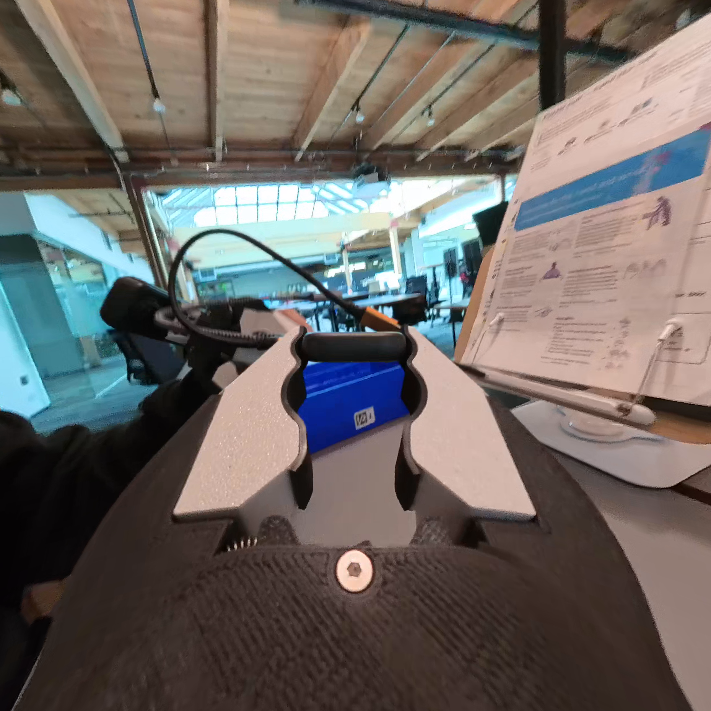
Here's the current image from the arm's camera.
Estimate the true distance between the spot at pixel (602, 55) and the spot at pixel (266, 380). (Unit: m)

5.550 metres

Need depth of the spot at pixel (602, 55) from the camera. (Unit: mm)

3496 millimetres

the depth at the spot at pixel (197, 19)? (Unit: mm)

2697 millimetres

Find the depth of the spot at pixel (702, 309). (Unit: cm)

27.2 centimetres

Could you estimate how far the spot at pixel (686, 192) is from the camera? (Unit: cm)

30.2 centimetres

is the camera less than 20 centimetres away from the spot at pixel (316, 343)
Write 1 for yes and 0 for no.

1

